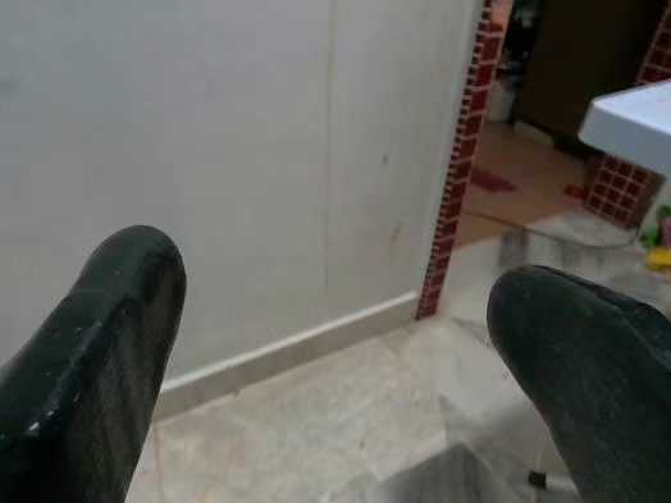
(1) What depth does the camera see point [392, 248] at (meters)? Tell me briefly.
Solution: 1.166 m or so.
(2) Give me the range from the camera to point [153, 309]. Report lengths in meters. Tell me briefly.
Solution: I'd say 0.080 m.
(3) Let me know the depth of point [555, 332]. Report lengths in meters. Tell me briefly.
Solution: About 0.088 m from the camera.
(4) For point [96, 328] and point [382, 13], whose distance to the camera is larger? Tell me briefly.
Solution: point [382, 13]
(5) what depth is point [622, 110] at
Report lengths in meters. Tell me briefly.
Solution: Looks like 0.560 m.
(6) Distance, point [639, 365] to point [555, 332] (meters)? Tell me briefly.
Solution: Approximately 0.019 m.
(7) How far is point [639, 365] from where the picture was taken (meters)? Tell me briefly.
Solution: It's 0.070 m away.
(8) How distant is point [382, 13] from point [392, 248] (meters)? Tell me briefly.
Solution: approx 0.495 m
